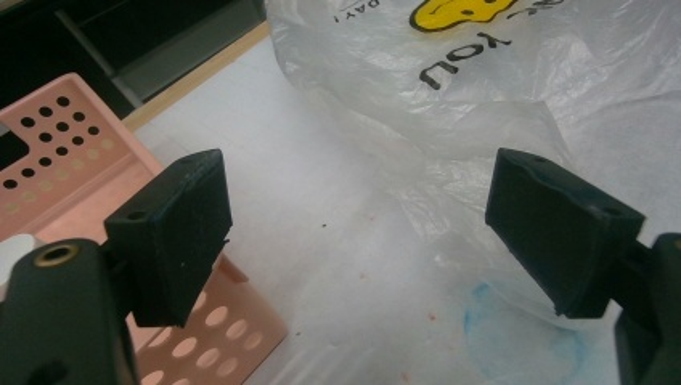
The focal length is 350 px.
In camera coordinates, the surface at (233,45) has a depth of 49cm.
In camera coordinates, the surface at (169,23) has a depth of 148cm.
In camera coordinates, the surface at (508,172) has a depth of 9cm.
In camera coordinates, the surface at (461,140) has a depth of 23cm.
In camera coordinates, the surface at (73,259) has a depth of 6cm.
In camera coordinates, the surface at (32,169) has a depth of 30cm.
